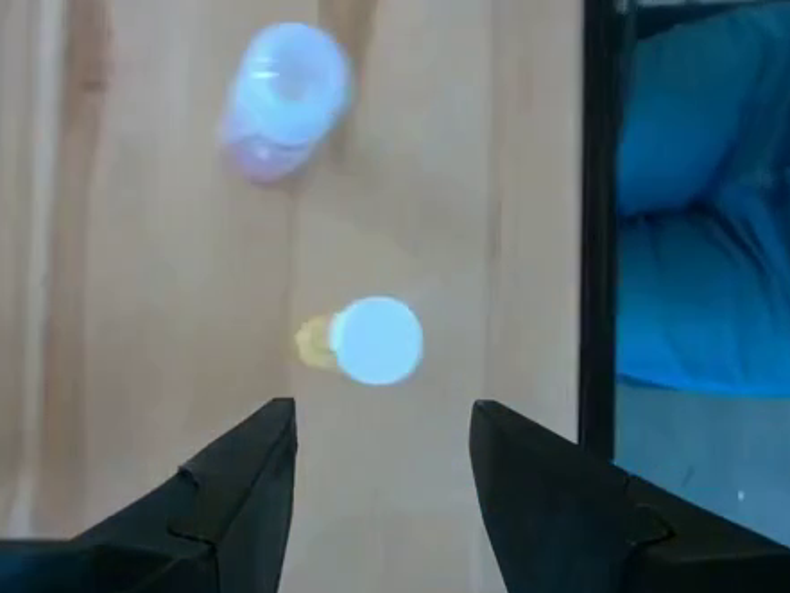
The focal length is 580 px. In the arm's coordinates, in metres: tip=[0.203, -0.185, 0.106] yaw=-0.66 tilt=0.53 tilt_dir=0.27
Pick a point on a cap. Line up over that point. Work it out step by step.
Cap: at (375, 330)
Going straight down, the gripper lands at: (263, 397)
Offset right in the image ≈ 0.016 m
Offset up in the image ≈ 0.021 m
Image right, in the arm's axes = (cos(yaw), sin(yaw)) = (cos(-0.66), sin(-0.66)) = (0.790, -0.613)
Image up, in the arm's axes = (-sin(yaw), cos(yaw)) = (0.613, 0.790)
Move = offset right × image right + offset up × image up = 0.016 × (0.790, -0.613) + 0.021 × (0.613, 0.790) = (0.026, 0.007) m
Goal = tip + move = (0.203, -0.185) + (0.026, 0.007) = (0.229, -0.178) m
Distance to move = √(0.026² + 0.007²) = 0.027 m
Lined up already (within 0.02 m)? 0.027 ≥ 0.02, so no
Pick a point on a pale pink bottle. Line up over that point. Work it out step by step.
Pale pink bottle: at (291, 92)
Going straight down, the gripper lands at: (263, 397)
Offset right in the image ≈ -0.005 m (measured parallel to the ground, though from here the point appears right of the landing spot)
Offset up in the image ≈ 0.094 m
Image right, in the arm's axes = (cos(yaw), sin(yaw)) = (cos(-0.66), sin(-0.66)) = (0.790, -0.613)
Image up, in the arm's axes = (-sin(yaw), cos(yaw)) = (0.613, 0.790)
Move = offset right × image right + offset up × image up = -0.005 × (0.790, -0.613) + 0.094 × (0.613, 0.790) = (0.054, 0.077) m
Goal = tip + move = (0.203, -0.185) + (0.054, 0.077) = (0.257, -0.108) m
Distance to move = √(0.054² + 0.077²) = 0.094 m
Lined up already (within 0.02 m)? 0.094 ≥ 0.02, so no
